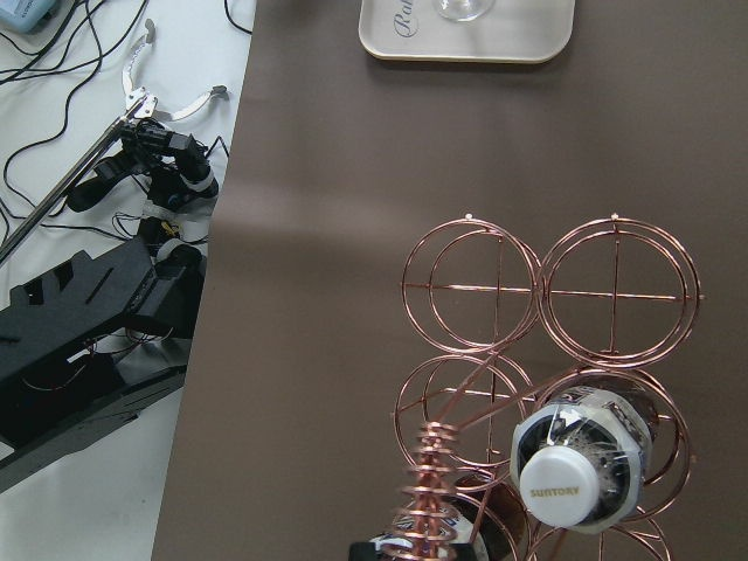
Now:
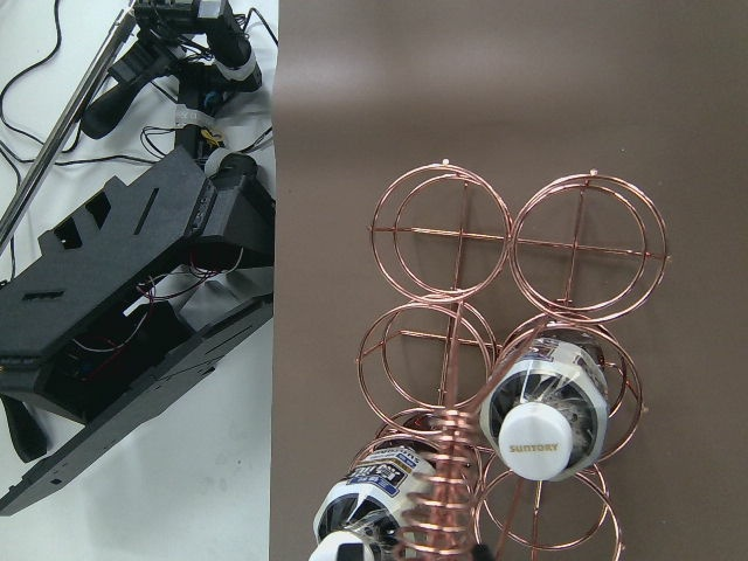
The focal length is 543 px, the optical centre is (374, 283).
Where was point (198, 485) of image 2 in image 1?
[104, 516]
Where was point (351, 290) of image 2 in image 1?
[246, 374]
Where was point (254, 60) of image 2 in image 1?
[211, 177]
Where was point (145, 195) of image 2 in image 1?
[102, 272]
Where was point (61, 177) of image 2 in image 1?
[43, 235]
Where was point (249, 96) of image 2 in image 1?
[206, 201]
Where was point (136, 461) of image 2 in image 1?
[56, 487]
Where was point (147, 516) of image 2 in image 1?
[56, 537]
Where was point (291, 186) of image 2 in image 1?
[215, 285]
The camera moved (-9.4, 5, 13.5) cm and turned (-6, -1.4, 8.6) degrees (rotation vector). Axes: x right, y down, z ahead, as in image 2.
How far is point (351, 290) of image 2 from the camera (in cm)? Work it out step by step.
Match in image 1: (246, 374)
Lens distortion: small
With the camera's turn undone = (246, 374) rotated by (6, 1.4, -8.6) degrees = (272, 333)
Parallax in x = 272 − 351 = -79 px
Pixels from centre = 272 − 374 = -102 px
Depth = (focal length × move right − pixels from centre × move ahead) / parallax = (543 × (-9.4) − (-102) × 13.5) / (-79) = (-5104.2 − (-1377)) / (-79) = -3727.2 / (-79) = 47.2 cm
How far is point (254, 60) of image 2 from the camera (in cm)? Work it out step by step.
Match in image 1: (211, 177)
Lens distortion: small
With the camera's turn undone = (211, 177) rotated by (6, 1.4, -8.6) degrees = (203, 143)
Parallax in y = 143 − 60 = 83 px
Pixels from centre = 143 − 283 = -140 px
Depth = (focal length × move down − pixels from centre × move ahead) / parallax = (543 × 5 − (-140) × 13.5) / 83 = (2715 − (-1890)) / 83 = 4605 / 83 = 55.5 cm
